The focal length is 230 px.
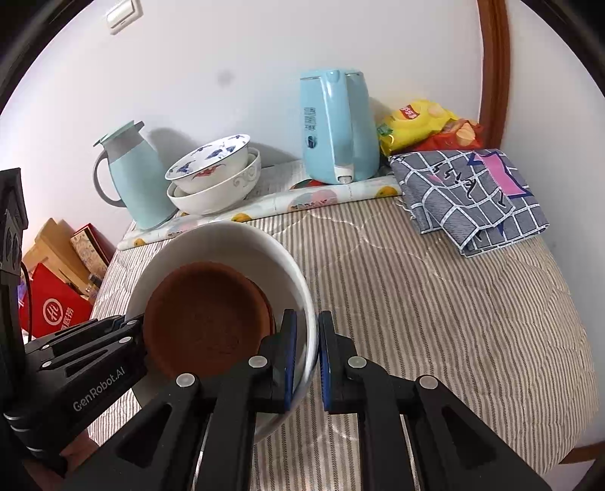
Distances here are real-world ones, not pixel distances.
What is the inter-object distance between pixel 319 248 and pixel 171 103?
45.5 cm

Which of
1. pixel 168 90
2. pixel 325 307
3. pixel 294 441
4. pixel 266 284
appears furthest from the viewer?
pixel 168 90

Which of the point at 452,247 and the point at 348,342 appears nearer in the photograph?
the point at 348,342

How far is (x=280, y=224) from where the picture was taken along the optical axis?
36.8 cm

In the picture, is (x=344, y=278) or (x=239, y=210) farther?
(x=239, y=210)

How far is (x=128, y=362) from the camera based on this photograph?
0.257 feet

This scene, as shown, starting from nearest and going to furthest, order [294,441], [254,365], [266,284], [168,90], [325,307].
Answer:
[254,365], [266,284], [294,441], [325,307], [168,90]

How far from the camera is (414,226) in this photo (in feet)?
1.06

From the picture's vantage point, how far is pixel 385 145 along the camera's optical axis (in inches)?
15.23

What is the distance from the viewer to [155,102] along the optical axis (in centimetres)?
34.8

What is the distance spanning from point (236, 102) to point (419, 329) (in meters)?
0.52

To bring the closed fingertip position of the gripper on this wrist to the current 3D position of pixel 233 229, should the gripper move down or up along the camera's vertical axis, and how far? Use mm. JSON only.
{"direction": "up", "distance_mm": 52}

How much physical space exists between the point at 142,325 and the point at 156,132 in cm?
51.5

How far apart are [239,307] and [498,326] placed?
0.939 feet

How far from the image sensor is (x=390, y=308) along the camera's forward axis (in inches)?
9.90

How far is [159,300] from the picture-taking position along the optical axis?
0.356 feet

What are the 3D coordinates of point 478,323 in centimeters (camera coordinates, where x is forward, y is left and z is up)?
(21.3, -20.2, -7.8)

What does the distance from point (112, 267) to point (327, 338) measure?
54.1 centimetres

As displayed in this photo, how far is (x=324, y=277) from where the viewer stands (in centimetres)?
29.4

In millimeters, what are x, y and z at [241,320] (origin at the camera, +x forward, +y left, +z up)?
(121, 36, -35)

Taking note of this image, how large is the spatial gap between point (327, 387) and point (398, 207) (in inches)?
13.33

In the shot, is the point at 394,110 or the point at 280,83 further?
the point at 394,110

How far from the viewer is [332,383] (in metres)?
0.07

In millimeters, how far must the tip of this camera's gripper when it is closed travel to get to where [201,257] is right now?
78

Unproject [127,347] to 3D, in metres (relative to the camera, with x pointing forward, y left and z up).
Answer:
(0.078, 0.083, -0.042)

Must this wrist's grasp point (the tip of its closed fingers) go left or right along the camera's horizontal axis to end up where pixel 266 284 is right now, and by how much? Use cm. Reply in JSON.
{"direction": "left", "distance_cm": 2.5}

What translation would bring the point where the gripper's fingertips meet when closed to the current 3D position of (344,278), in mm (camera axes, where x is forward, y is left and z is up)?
(157, -45, 10)
